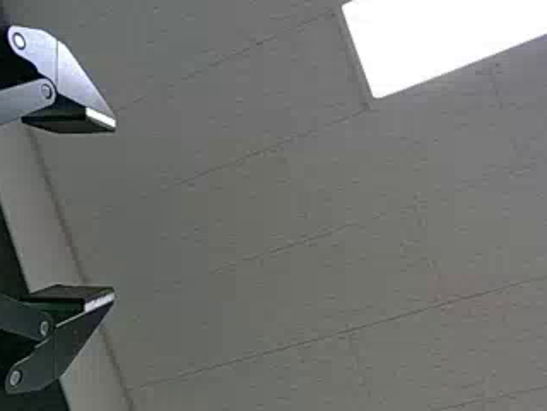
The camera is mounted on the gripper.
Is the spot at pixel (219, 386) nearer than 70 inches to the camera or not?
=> yes
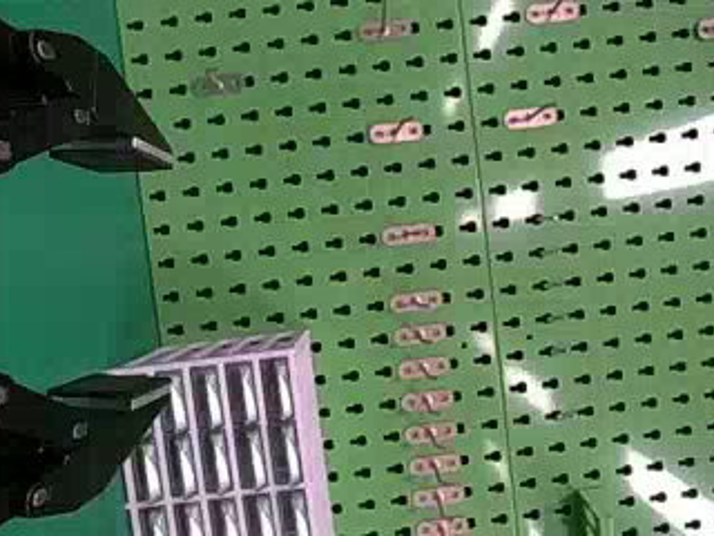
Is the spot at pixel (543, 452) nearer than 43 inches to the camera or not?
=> yes
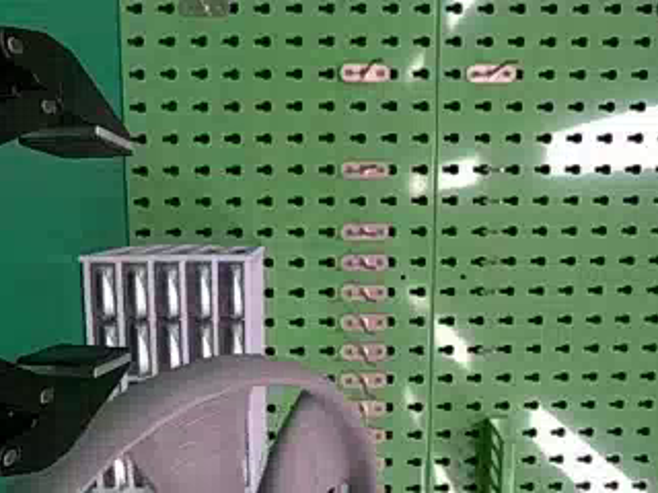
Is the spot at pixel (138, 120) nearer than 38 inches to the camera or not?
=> yes
